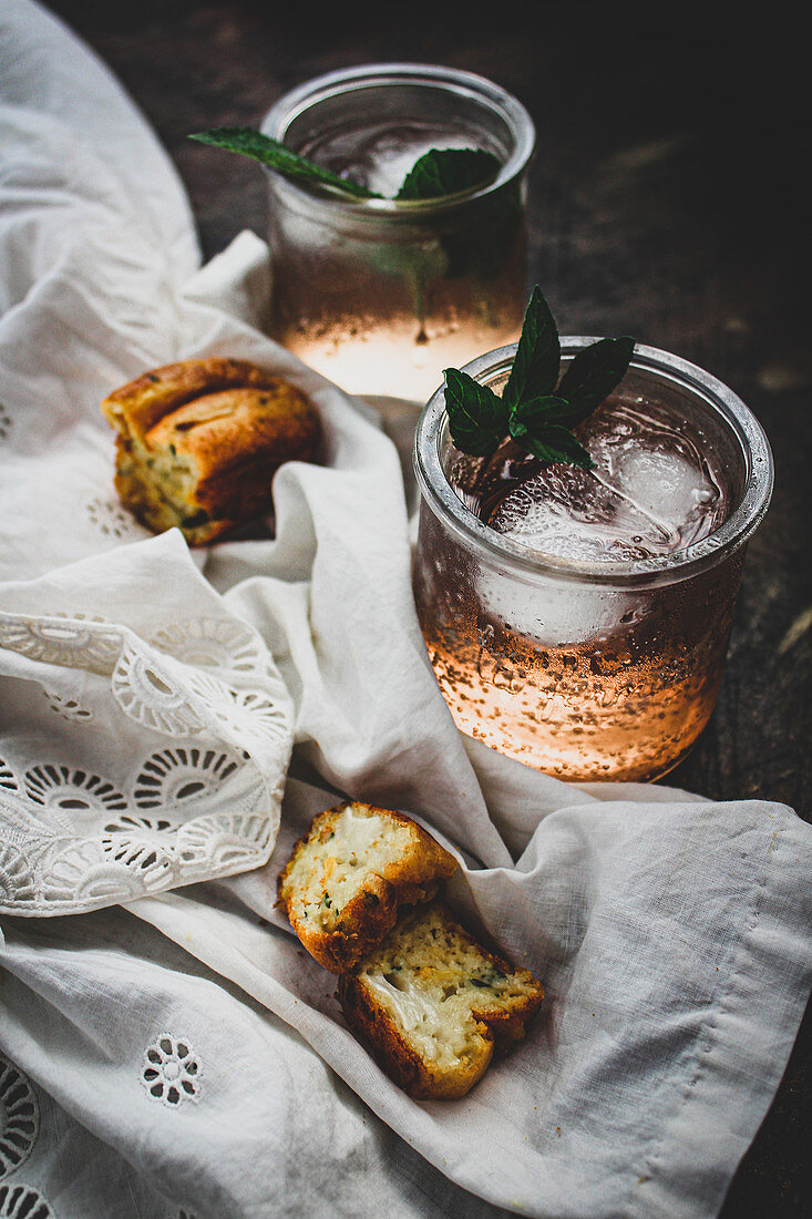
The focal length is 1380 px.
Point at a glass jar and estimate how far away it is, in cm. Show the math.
Position in the image: (583, 616)
Edge pixels: (517, 758), (692, 367)
Size in pixels = √((692 - 517)² + (758 - 367)²) = 428 px
Actual size ≈ 9.1 cm
Distance from the camera = focal length · actual size / size in pixels = 1380 · 9.1 / 428 = 29.3 cm
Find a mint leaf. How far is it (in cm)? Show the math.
Position in the image: (279, 159)
Edge pixels: (198, 132), (379, 197)
Size in pixels = √((379 - 198)² + (197 - 132)²) = 192 px
Actual size ≈ 4.6 cm
Distance from the camera = focal length · actual size / size in pixels = 1380 · 4.6 / 192 = 33.1 cm
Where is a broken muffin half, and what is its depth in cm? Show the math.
Position in the image: (206, 442)
Edge pixels: (116, 474), (314, 406)
Size in pixels = √((314 - 116)² + (474 - 406)²) = 209 px
Actual size ≈ 5.3 cm
Distance from the camera = focal length · actual size / size in pixels = 1380 · 5.3 / 209 = 35.0 cm
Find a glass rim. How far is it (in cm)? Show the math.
Position in the image: (605, 570)
Edge pixels: (417, 479), (771, 479)
Size in pixels = 771 - 417 = 354 px
Actual size ≈ 7.4 cm
Distance from the camera = focal length · actual size / size in pixels = 1380 · 7.4 / 354 = 28.8 cm
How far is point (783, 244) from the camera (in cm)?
45.4
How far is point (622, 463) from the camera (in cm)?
30.8
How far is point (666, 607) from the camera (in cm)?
28.2
